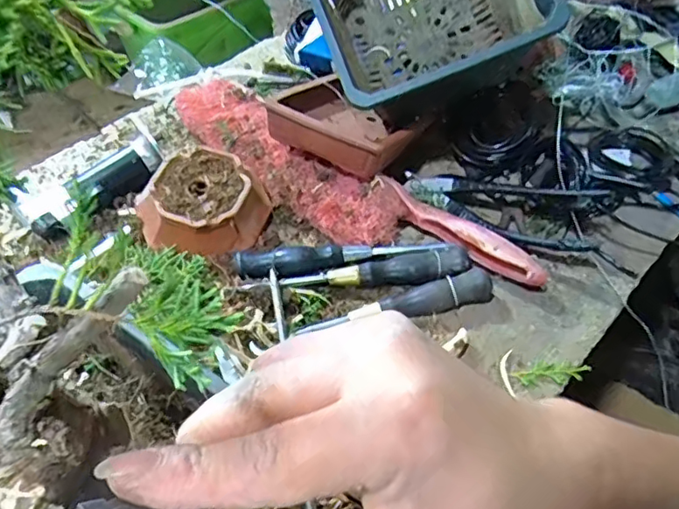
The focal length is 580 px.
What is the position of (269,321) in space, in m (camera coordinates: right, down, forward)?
(-0.051, 0.049, 0.424)

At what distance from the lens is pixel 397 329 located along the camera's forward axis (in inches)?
7.51

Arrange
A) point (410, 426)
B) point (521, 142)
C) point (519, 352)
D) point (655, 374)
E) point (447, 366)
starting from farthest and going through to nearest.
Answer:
1. point (655, 374)
2. point (521, 142)
3. point (519, 352)
4. point (447, 366)
5. point (410, 426)

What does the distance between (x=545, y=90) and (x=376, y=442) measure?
0.445m

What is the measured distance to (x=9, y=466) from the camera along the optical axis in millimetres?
167

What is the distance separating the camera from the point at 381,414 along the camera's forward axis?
0.534ft

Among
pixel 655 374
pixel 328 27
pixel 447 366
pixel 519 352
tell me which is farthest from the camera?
pixel 655 374

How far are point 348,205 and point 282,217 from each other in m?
0.063

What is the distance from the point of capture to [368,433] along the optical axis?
0.162m

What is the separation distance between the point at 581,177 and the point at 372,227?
0.558 ft

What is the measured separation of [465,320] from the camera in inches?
16.86

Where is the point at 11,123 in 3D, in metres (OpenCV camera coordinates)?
(-0.934, -0.373, 1.653)

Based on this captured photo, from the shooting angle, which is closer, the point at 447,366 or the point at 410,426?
the point at 410,426

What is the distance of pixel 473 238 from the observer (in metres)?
0.446

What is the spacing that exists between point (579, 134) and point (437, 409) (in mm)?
467

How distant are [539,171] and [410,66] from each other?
16.0cm

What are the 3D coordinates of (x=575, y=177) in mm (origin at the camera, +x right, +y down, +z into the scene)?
(184, -60, 452)

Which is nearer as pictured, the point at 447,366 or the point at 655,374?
the point at 447,366

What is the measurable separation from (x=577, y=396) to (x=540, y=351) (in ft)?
1.971

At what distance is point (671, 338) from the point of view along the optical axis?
106.4 centimetres

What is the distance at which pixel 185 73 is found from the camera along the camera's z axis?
1.960ft

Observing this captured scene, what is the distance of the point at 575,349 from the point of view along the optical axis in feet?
1.353

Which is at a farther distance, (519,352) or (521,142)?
(521,142)
